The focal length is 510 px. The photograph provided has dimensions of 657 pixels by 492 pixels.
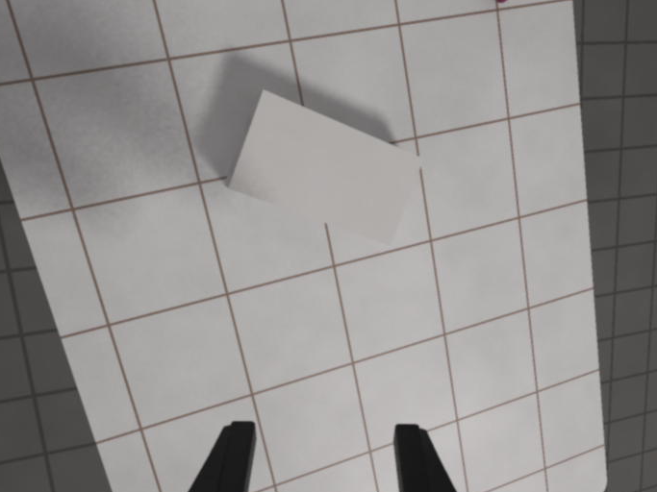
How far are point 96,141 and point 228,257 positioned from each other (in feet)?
0.204

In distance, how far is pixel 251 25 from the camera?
18.7 cm

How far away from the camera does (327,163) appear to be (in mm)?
184

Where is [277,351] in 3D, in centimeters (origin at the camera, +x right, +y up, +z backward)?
(-2.1, -4.4, -21.2)

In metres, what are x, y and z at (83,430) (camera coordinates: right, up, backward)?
(-0.094, -0.071, -0.197)

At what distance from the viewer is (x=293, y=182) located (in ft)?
0.596

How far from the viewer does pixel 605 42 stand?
22.8 centimetres

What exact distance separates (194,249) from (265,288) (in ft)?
0.104

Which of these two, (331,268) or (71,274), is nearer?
(71,274)

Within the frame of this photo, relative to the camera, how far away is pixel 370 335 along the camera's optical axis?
8.75 inches

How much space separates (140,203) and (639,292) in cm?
24.2

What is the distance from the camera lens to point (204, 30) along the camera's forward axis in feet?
0.599

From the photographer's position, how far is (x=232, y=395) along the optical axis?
0.690 feet

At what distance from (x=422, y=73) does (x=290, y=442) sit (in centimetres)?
16.6

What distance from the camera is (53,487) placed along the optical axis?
198 millimetres

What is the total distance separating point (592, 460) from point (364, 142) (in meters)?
0.216

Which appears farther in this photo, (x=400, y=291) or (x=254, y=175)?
(x=400, y=291)

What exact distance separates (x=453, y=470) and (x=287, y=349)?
108 millimetres

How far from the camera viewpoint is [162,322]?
0.197 m

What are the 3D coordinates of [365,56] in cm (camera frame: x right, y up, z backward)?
(1.4, 7.5, -20.0)
